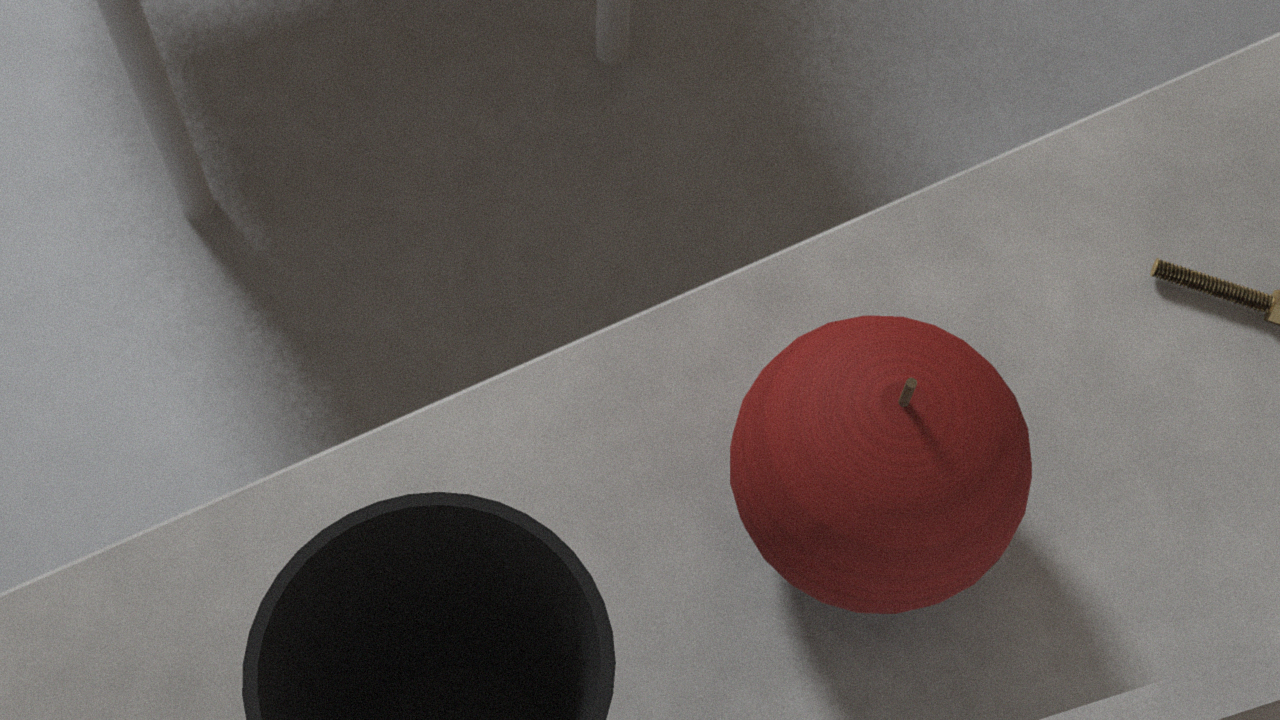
Work out how far the bolt at (1220,289) is from the spot at pixel (404,674).
257 millimeters
Determine whether the spot at pixel (404,674) is positioned farther from the camera than the bolt at (1220,289). (yes/no)
no
I want to know how far the spot at pixel (114,647) is from the camera.
401 millimeters
The spot at pixel (384,579) from the spot at pixel (839,501), distance?
105 millimeters
I'd like to know which is nearer the camera: the spot at pixel (368,626) or the spot at pixel (1,63).
the spot at pixel (368,626)
From where this photo was taken, how far away is the spot at pixel (796,61)?
1383 millimeters
is the spot at pixel (384,579) closer than 140 millimeters to the camera
(yes/no)
no
the depth at the spot at pixel (839,501)?
361 millimeters
